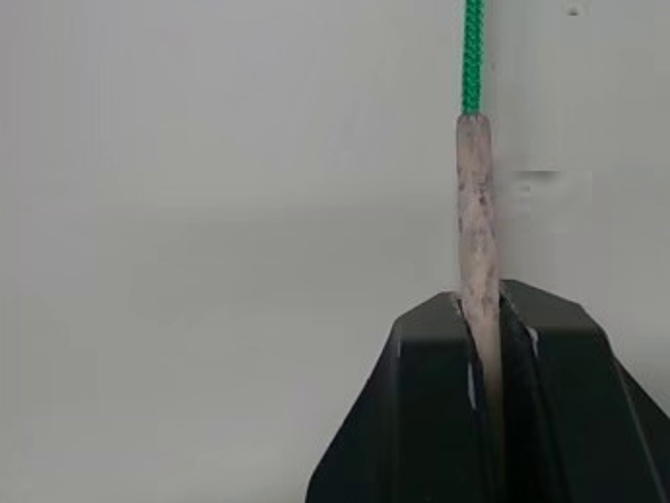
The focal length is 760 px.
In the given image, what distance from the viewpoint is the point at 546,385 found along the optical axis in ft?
0.22

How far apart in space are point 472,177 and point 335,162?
22mm

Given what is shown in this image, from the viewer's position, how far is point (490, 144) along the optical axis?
4.00 inches

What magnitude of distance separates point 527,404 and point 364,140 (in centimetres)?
5.2

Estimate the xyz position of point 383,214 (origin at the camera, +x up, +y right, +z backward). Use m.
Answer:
(0.005, 0.007, -0.107)

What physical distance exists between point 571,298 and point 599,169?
19mm

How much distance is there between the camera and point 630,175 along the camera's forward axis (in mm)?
101

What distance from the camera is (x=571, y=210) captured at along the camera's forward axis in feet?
0.33

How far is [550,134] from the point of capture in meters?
0.10

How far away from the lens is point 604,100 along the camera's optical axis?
0.10m

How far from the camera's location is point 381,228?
107 millimetres

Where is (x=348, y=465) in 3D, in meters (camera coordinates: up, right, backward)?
(-0.019, 0.001, -0.069)

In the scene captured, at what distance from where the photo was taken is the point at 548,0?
109 mm

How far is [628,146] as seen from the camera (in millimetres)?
102

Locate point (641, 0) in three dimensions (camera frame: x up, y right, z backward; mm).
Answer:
(37, 45, -107)

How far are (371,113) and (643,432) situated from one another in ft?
0.21
